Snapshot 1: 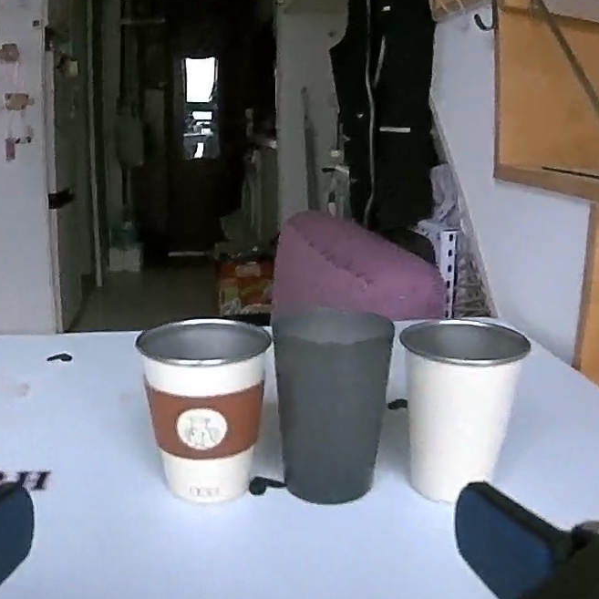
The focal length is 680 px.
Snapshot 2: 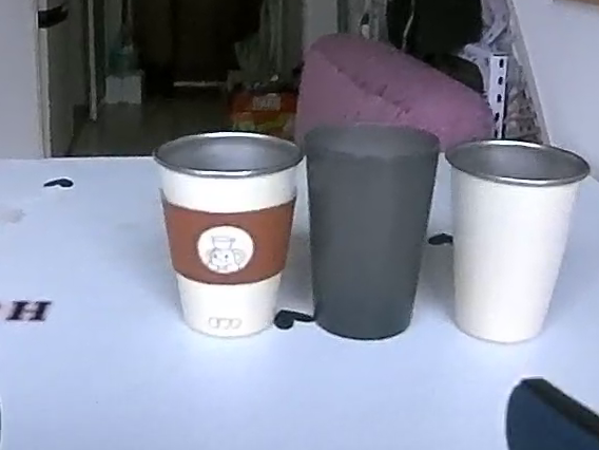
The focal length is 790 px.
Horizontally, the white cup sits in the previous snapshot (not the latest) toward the left.
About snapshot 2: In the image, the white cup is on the right.
